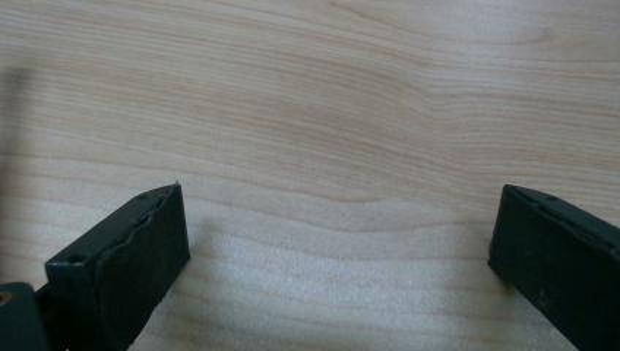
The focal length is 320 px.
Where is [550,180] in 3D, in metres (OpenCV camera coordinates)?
(0.082, 0.002, 0.107)

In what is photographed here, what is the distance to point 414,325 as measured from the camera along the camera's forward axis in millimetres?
87

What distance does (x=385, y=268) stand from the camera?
0.308 feet

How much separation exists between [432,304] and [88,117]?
0.446 feet

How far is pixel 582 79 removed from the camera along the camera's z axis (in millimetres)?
127

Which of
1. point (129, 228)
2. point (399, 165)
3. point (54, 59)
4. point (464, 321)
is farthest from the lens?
point (54, 59)

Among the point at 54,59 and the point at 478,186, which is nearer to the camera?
the point at 478,186

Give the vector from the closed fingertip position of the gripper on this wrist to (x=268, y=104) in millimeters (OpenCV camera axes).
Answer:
(-25, -34, 10)

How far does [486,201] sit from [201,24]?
138mm

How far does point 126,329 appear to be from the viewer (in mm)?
61

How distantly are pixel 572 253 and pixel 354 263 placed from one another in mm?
51

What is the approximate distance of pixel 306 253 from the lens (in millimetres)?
96

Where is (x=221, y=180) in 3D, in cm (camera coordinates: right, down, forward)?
(-3.0, 0.2, 10.8)

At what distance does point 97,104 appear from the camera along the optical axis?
123 millimetres

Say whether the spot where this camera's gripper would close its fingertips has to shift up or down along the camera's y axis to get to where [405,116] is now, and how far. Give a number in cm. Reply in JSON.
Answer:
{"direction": "up", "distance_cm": 2.9}

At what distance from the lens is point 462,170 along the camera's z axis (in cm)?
10.9

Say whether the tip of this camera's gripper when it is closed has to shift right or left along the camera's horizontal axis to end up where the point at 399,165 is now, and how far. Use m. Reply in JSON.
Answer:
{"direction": "right", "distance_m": 0.022}

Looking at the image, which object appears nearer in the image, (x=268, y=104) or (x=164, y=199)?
(x=164, y=199)

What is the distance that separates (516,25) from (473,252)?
11.1cm

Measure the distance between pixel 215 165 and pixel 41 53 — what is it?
100mm

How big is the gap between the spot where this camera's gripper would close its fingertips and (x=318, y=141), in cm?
2.0

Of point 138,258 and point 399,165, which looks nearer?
point 138,258

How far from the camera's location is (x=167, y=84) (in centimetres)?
12.8

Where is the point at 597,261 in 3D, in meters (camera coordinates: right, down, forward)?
(0.053, 0.016, 0.059)

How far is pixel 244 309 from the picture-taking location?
0.291ft

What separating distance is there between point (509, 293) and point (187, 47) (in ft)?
0.49

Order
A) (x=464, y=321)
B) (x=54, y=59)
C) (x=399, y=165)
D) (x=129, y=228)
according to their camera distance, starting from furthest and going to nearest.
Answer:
(x=54, y=59), (x=399, y=165), (x=464, y=321), (x=129, y=228)
